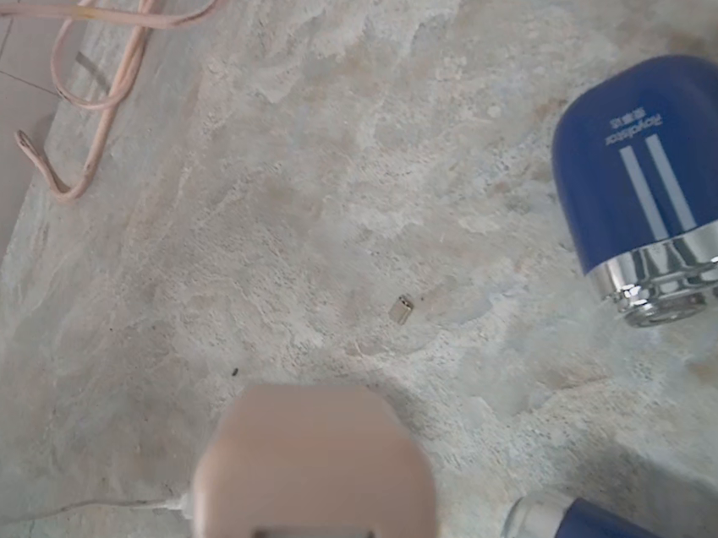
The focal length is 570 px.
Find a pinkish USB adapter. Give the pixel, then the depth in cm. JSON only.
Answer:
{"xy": [313, 524], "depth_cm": 6.7}

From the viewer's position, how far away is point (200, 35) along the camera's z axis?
38.2cm

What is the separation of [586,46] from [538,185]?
0.171ft

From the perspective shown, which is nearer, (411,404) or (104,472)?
(411,404)

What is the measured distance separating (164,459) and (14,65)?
17.35 inches

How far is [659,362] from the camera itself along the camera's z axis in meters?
0.19

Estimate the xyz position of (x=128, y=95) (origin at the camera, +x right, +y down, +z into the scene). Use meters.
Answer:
(-0.186, -0.129, 0.431)

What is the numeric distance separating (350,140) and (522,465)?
0.509 feet

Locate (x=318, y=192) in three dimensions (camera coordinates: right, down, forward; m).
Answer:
(-0.023, -0.037, 0.291)

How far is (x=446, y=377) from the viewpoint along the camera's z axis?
0.770ft

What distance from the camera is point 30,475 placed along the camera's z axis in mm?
434

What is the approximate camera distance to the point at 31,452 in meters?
0.44

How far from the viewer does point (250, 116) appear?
1.096ft

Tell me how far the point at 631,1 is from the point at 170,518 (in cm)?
32.3

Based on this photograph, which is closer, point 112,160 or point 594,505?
point 594,505

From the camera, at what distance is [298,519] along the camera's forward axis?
0.07m

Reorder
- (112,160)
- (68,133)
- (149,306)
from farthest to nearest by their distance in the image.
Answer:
(68,133) > (112,160) > (149,306)

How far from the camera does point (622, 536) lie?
0.566ft
